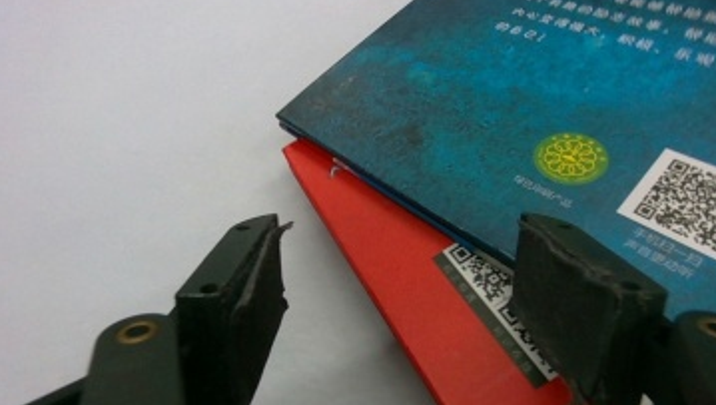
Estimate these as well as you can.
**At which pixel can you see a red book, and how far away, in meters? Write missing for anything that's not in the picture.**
(x=413, y=294), 0.112 m

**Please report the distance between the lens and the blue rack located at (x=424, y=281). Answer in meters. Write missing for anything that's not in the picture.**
missing

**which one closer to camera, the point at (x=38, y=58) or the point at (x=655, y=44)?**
The point at (x=655, y=44)

